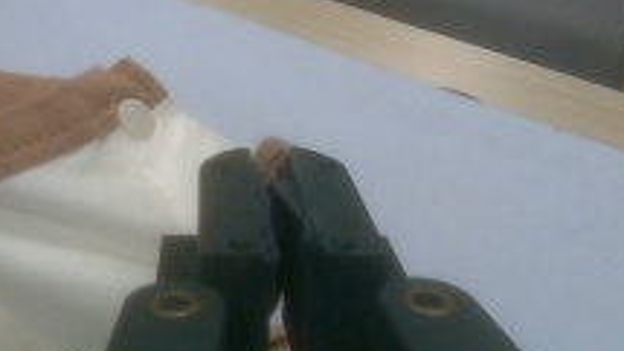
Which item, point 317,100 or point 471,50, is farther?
point 471,50

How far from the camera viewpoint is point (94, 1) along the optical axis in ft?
1.129

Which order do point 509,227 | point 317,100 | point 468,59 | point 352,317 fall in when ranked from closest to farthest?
point 352,317, point 509,227, point 317,100, point 468,59

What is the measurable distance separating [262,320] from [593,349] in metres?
0.177

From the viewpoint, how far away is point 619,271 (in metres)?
0.252

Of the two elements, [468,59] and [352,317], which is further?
[468,59]

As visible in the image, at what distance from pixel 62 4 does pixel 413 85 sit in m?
0.197

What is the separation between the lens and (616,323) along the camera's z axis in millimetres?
232

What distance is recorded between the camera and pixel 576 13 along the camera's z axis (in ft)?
6.807

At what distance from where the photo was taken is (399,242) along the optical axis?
0.242 m

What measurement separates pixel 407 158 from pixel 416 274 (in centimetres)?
6.5

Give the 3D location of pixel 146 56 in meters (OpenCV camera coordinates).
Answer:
(-0.084, -0.060, 0.309)

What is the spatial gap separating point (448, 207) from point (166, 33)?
0.565 ft

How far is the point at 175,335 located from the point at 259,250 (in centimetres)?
1.8

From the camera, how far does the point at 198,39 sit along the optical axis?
330mm

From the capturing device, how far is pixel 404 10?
1922 mm

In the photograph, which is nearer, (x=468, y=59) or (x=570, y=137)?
(x=570, y=137)

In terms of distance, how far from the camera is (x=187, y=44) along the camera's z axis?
0.323m

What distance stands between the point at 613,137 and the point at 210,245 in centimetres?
32.9

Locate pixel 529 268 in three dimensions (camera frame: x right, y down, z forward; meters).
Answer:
(0.077, 0.033, 0.244)

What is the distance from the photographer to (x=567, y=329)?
0.741ft

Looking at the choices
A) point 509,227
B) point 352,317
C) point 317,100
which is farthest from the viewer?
point 317,100

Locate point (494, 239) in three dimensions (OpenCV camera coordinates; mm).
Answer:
(67, 24, 253)
